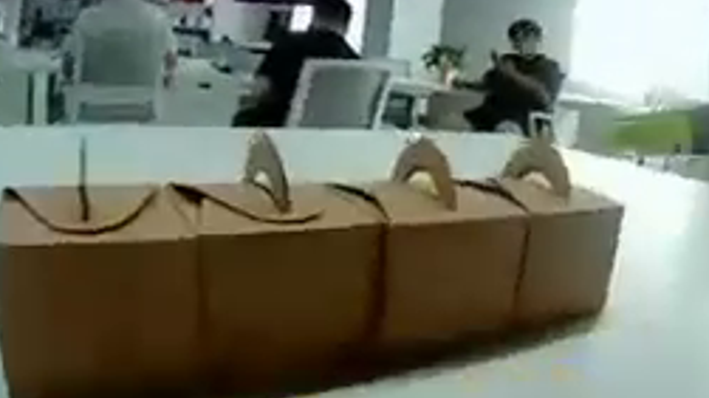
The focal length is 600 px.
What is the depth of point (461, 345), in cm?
34.2
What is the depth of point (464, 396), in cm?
28.7
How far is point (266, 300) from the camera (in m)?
0.273
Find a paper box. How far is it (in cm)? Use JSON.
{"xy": [456, 238], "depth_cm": 32.3}
